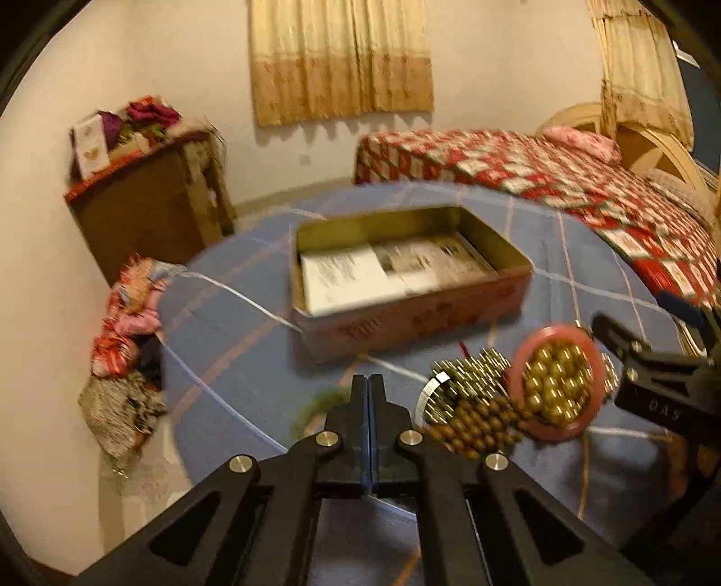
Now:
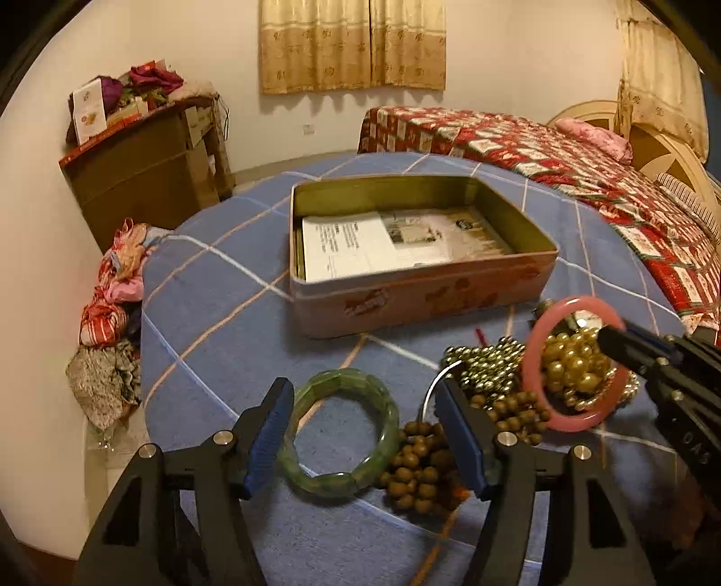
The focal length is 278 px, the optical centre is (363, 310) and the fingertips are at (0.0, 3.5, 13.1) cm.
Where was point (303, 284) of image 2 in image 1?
[307, 316]
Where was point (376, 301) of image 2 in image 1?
[371, 326]
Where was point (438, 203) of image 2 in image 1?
[425, 231]
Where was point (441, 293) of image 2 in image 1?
[427, 315]
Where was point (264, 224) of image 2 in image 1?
[268, 260]
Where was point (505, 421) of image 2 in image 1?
[487, 422]
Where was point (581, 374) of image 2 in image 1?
[560, 377]
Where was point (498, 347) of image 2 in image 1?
[480, 358]
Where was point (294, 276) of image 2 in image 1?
[299, 308]
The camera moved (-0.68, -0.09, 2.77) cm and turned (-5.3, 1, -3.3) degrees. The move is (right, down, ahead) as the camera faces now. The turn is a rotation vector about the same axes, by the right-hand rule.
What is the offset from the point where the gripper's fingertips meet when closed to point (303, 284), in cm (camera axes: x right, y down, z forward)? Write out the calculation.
In image 1: (307, 316)
Lens distortion: small
With the camera's turn undone = (307, 316) rotated by (5.3, -1, 3.3) degrees = (302, 287)
Parallax in y = 287 - 284 = 3 px, too small to triangulate
Estimated depth ~ 14.4 cm
Right of the camera = (x - centre x) * depth / focal length = (303 - 363) * 14.4 / 278 = -3.1 cm
Down from the camera = (y - centre y) * depth / focal length = (284 - 310) * 14.4 / 278 = -1.3 cm
Offset = (right, down, depth) - fingertips = (-3.1, -1.3, 14.4) - (0.0, 3.5, 13.1) = (-3.1, -4.8, 1.3) cm
Between the fingers? no
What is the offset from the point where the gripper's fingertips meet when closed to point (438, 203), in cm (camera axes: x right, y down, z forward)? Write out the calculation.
In image 1: (425, 231)
Lens distortion: too large to triangulate
Estimated depth ~ 28.8 cm
Right of the camera ~ 8.4 cm
Down from the camera ~ -12.1 cm
Offset = (right, down, depth) - fingertips = (8.4, -12.1, 28.8) - (0.0, 3.5, 13.1) = (8.4, -15.6, 15.7) cm
Between the fingers? no
